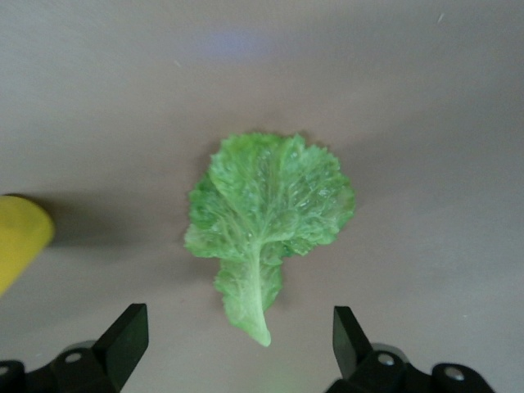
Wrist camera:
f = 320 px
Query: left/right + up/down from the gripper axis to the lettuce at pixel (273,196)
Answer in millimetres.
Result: right by 18, up by 54
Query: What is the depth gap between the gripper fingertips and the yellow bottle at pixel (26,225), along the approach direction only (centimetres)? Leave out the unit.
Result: 4.9
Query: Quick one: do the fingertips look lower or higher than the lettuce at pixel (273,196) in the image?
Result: lower
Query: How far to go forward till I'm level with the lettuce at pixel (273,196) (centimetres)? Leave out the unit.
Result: 5.8
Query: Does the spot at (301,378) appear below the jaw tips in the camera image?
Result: yes
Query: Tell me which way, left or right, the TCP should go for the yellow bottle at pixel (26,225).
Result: left
